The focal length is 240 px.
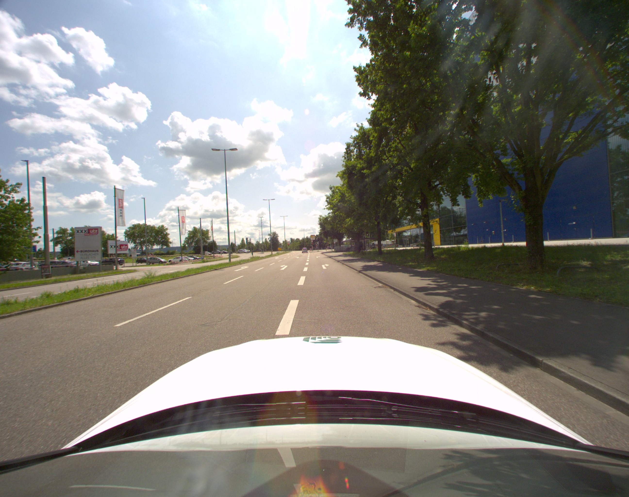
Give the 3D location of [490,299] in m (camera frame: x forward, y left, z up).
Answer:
(5.66, -4.13, -1.24)

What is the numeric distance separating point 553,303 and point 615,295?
1179 mm

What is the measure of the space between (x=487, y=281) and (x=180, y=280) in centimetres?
1409

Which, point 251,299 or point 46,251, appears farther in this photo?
point 46,251

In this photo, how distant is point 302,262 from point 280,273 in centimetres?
1058

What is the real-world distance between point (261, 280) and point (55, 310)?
6.88 metres

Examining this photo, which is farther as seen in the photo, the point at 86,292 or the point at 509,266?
the point at 509,266

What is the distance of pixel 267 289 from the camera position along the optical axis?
9210mm

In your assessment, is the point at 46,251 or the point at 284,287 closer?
the point at 284,287

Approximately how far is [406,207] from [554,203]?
17.6 m

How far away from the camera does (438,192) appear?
2026 centimetres

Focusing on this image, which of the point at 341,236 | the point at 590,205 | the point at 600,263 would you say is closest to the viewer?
the point at 600,263

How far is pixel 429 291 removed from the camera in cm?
705

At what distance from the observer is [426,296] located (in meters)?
6.52

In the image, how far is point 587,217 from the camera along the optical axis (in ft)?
68.4

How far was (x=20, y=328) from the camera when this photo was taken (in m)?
5.03

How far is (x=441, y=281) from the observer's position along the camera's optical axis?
28.2 ft

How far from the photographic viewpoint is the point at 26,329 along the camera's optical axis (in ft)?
16.2

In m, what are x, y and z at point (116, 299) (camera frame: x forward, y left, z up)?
(7.90, 6.79, -1.74)

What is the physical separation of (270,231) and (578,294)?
4903 centimetres

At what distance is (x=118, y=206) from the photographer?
32.1 m

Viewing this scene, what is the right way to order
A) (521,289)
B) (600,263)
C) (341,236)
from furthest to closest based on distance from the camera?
1. (341,236)
2. (600,263)
3. (521,289)

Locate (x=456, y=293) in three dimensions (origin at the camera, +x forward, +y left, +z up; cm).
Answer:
(655, -382, -128)
